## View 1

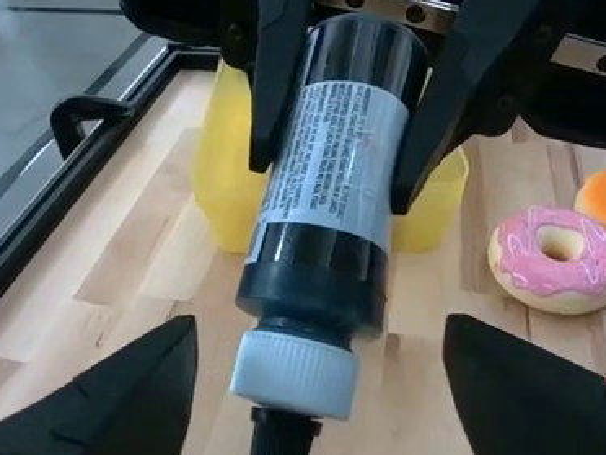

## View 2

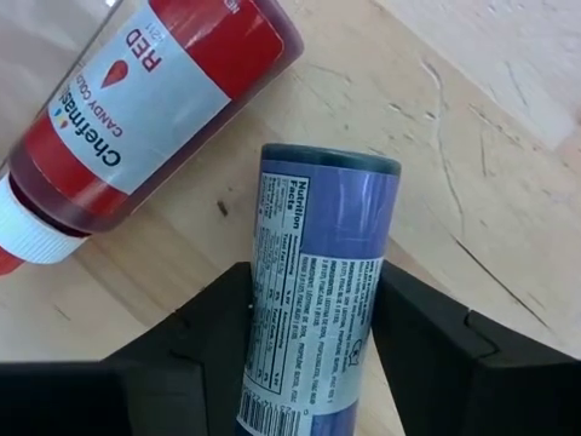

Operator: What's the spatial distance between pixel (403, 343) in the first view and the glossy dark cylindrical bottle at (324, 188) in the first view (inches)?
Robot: 9.5 inches.
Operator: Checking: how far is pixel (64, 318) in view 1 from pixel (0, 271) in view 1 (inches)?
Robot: 2.5 inches.
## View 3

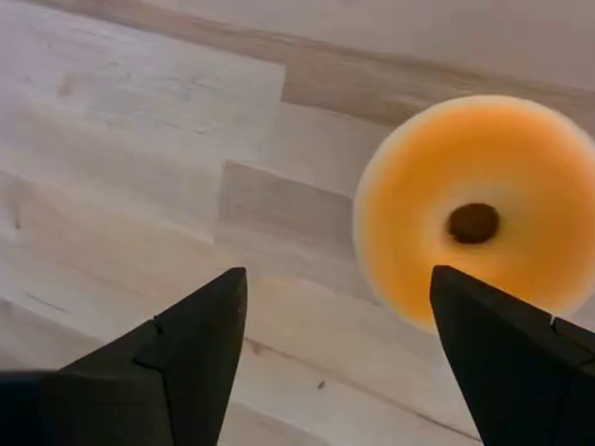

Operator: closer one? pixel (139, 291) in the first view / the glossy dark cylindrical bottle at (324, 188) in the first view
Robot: The glossy dark cylindrical bottle at (324, 188) in the first view.
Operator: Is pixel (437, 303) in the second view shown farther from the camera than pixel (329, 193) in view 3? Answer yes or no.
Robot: No.
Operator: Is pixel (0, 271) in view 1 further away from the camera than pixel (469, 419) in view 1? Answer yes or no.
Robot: Yes.
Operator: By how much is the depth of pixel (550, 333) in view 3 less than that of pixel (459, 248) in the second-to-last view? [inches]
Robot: 1.8 inches.
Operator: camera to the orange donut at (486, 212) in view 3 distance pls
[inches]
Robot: 5.1 inches.
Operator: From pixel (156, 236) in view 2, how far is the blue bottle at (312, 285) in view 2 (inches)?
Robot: 2.5 inches.
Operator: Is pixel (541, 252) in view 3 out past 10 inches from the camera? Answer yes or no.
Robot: No.
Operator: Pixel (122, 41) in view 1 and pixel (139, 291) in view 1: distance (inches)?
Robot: 108.0 inches.
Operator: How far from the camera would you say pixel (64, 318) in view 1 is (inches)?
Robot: 14.0 inches.
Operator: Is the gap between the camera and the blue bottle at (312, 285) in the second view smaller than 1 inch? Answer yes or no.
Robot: No.
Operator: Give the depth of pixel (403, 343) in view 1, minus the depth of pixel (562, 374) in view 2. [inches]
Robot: 11.4 inches.
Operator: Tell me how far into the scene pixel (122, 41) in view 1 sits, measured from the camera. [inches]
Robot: 109.0 inches.
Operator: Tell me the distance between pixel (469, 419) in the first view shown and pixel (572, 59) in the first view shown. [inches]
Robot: 5.0 inches.
